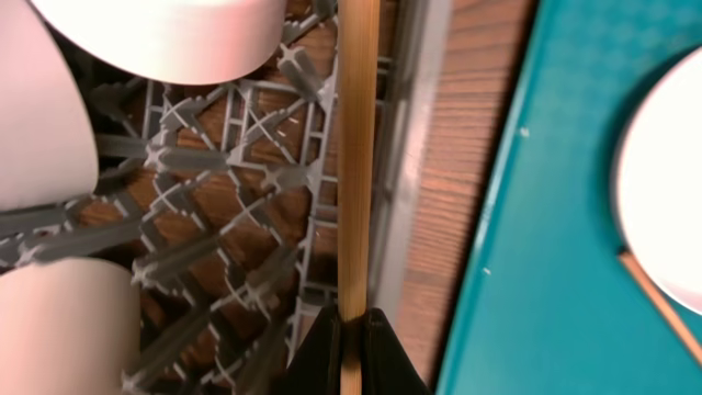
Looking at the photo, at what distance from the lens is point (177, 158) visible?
0.534ft

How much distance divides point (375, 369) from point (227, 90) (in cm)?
20.7

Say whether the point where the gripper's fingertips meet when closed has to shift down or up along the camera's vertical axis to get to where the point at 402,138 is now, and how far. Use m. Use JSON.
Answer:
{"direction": "up", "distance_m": 0.058}

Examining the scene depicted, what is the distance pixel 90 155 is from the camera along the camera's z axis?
6.55 inches

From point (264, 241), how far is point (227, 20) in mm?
146

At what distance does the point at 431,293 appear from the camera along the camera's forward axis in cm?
25.3

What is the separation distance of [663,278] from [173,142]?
33.3 cm

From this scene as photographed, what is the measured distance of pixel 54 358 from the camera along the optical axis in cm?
15.4

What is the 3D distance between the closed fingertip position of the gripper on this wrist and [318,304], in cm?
14.9

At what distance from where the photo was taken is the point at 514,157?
0.241m

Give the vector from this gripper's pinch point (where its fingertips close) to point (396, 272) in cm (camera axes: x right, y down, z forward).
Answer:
(1.9, -0.3, 5.2)

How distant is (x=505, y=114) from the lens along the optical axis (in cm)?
24.0

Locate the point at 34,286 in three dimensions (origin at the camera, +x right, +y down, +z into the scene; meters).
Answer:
(-0.155, 0.043, 0.172)

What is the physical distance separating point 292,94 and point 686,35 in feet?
0.850

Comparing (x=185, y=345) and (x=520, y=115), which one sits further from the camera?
(x=520, y=115)

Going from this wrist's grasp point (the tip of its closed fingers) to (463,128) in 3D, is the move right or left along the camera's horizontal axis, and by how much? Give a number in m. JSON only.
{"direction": "right", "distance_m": 0.077}

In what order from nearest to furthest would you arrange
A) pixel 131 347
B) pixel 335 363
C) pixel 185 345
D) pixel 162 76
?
pixel 335 363 → pixel 162 76 → pixel 131 347 → pixel 185 345

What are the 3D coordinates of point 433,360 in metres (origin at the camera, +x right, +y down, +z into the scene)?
(0.059, 0.117, 0.257)

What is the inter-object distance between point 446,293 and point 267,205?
0.140 metres

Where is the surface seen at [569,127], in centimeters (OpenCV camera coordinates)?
(14.7, -4.8, 23.8)

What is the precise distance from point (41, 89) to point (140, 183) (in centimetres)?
10.9

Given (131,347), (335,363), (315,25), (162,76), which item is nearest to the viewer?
(335,363)

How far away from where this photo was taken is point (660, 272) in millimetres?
232

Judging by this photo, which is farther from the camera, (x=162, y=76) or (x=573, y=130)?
(x=573, y=130)

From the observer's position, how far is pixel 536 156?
24.1 centimetres

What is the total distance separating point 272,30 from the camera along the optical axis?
173 millimetres

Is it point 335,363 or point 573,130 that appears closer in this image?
point 335,363
